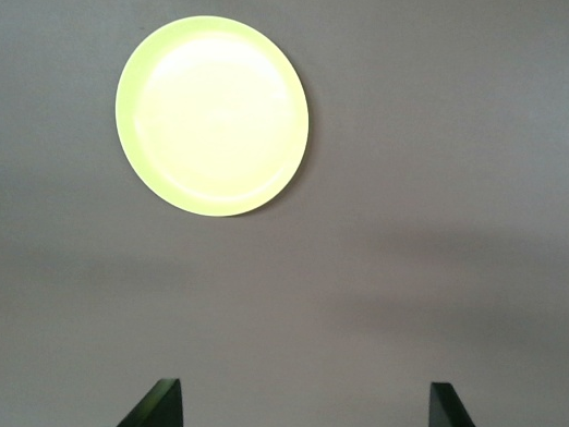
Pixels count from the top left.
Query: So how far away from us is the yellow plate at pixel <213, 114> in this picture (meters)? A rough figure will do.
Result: around 0.42 meters
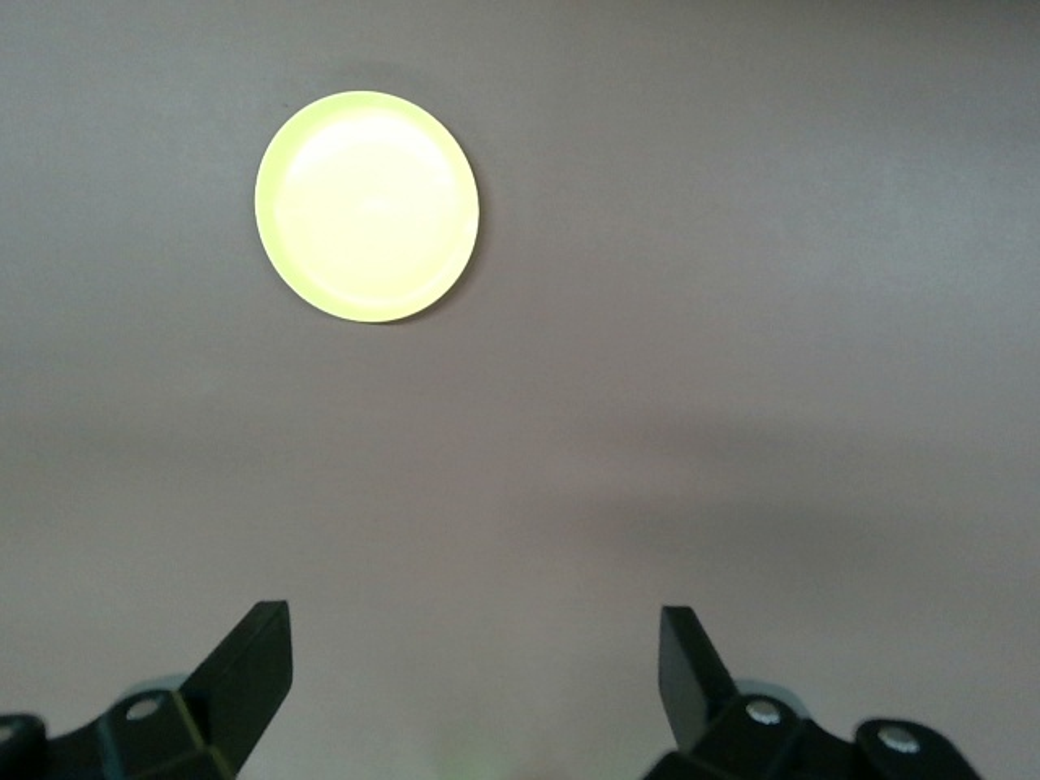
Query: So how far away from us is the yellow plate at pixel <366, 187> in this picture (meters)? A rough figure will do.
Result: around 0.53 meters
